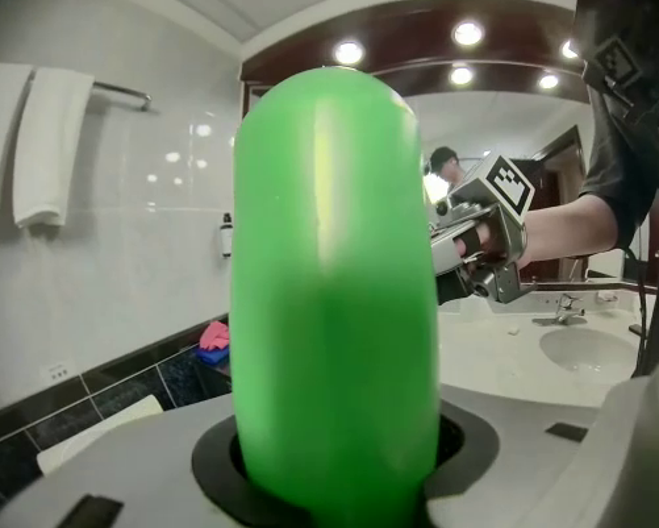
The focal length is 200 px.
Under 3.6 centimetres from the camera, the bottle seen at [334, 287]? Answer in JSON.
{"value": false}

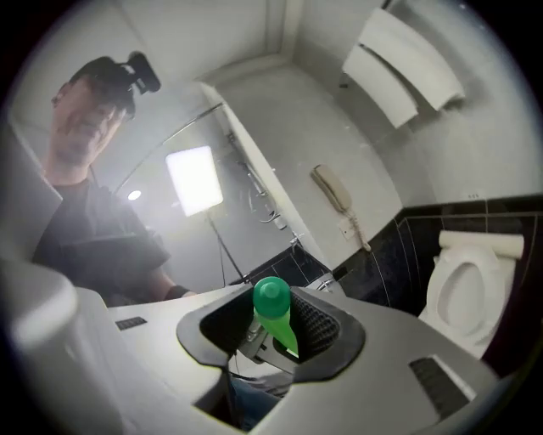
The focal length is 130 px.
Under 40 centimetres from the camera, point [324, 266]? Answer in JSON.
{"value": false}

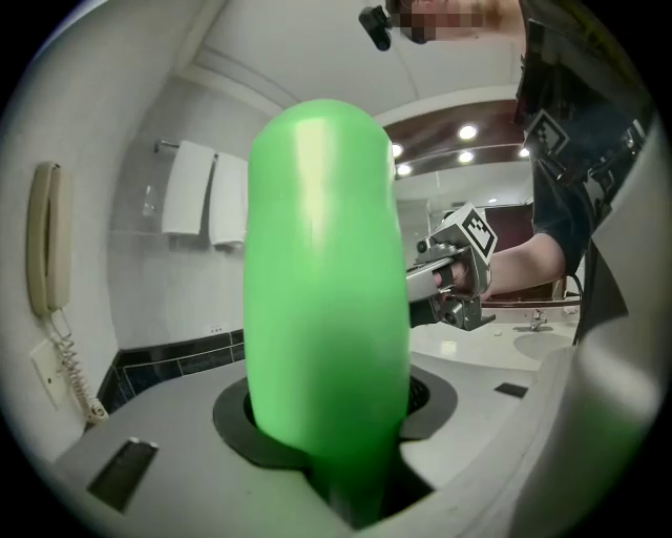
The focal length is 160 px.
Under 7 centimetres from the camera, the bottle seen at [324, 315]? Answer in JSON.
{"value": true}

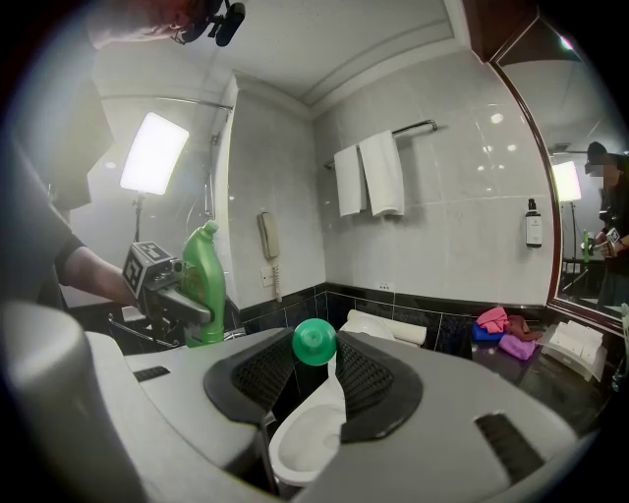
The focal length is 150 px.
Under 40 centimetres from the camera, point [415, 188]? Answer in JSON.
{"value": false}

